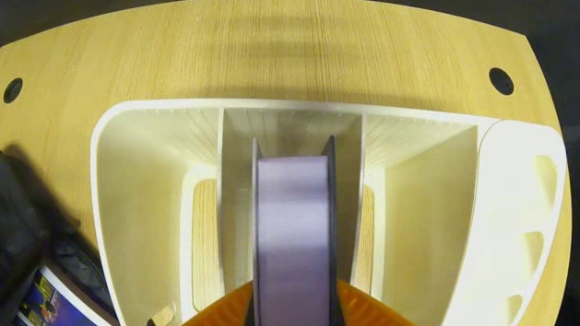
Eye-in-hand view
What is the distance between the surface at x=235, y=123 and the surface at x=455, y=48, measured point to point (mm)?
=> 410 millimetres
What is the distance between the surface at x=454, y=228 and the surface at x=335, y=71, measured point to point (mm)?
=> 271 millimetres
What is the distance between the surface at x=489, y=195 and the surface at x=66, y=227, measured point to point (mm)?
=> 450 millimetres
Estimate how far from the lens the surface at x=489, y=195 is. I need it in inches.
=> 6.9 inches
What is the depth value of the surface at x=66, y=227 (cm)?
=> 29.2 centimetres
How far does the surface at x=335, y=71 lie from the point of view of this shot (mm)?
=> 369 millimetres
